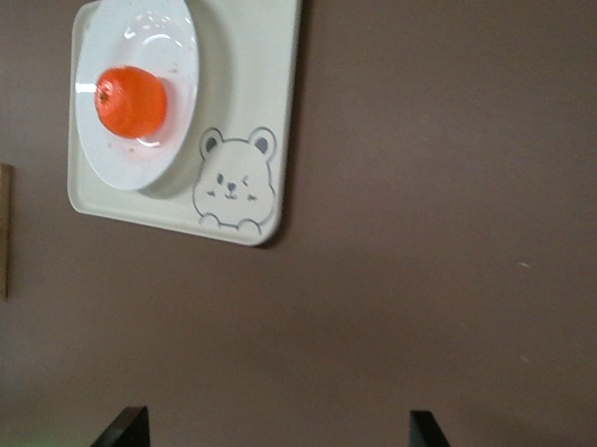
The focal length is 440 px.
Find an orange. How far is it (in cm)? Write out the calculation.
Position in the image: (132, 100)
Edges: (131, 66), (131, 139)
Size in pixels = 139 - 66 = 73 px
True size ~ 7.2 cm
Depth = focal length * true size / size in pixels = 440 * 7.2 / 73 = 43.4 cm
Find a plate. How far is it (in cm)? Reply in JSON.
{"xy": [155, 25], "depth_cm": 47.6}
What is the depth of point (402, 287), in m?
0.34
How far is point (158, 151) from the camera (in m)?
0.49
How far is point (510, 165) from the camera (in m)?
0.29
